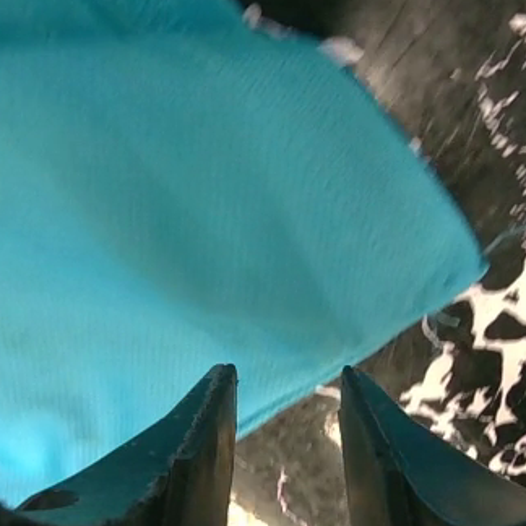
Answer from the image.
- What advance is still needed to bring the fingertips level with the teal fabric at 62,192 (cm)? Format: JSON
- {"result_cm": 2.4}
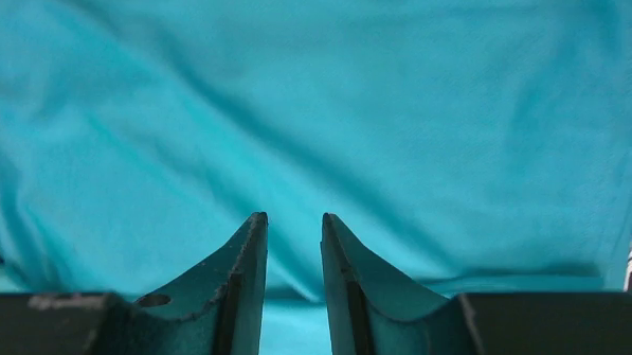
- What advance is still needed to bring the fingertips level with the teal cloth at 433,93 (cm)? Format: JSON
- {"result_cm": 8.9}
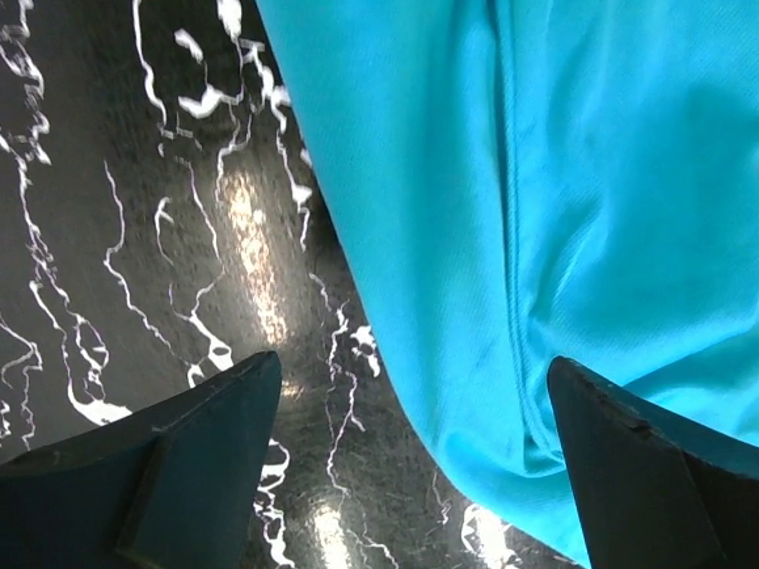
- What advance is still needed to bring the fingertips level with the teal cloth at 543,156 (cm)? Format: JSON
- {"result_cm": 9.7}
